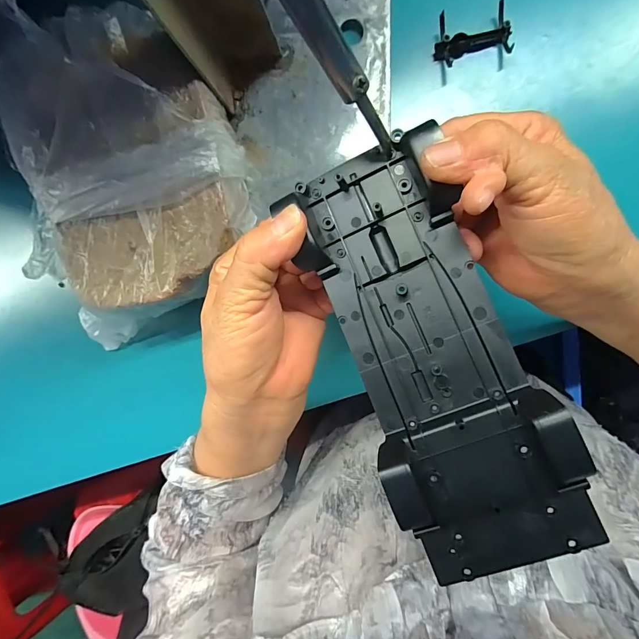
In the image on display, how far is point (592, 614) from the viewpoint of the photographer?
0.15 metres

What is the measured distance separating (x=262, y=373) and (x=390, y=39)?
0.837ft

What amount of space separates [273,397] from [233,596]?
14.9 cm

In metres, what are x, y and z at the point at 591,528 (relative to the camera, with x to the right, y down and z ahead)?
(0.112, 0.086, 0.143)

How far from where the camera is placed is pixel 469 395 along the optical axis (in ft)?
0.53

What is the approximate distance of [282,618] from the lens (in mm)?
200

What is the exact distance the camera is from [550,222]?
143 mm

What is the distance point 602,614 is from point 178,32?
34.5 cm

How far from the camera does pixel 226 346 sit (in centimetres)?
17.3

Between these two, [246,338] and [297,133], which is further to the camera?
[297,133]

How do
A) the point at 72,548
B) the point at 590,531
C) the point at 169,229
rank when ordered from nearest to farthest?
the point at 590,531 → the point at 169,229 → the point at 72,548

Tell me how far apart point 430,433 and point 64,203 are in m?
0.25

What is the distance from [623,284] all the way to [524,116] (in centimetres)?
9.0

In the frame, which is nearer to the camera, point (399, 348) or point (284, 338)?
point (399, 348)

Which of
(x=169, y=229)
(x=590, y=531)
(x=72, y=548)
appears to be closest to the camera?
(x=590, y=531)

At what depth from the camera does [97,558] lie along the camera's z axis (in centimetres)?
55.3

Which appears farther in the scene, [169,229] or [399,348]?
[169,229]

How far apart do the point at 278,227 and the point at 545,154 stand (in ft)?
0.36

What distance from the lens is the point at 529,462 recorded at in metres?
0.15

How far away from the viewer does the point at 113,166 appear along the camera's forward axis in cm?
21.5

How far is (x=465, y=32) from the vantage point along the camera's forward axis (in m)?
0.24

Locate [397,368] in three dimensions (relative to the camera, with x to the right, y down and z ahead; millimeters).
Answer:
(38, 24, 170)

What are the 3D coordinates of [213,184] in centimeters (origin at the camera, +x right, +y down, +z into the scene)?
(-6.6, -8.4, 22.7)
